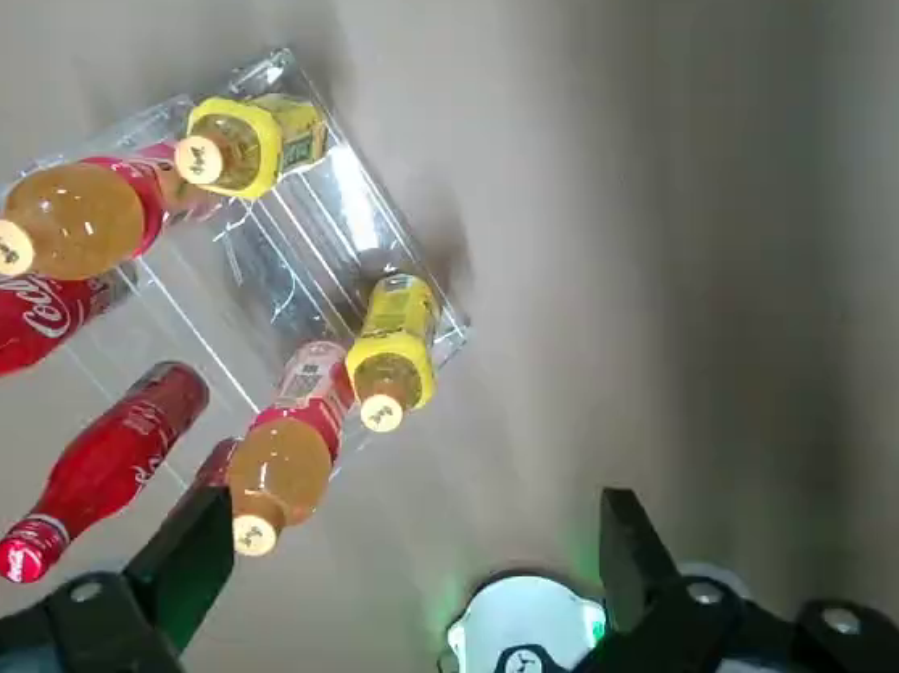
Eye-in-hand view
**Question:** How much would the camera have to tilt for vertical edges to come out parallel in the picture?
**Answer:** 67°

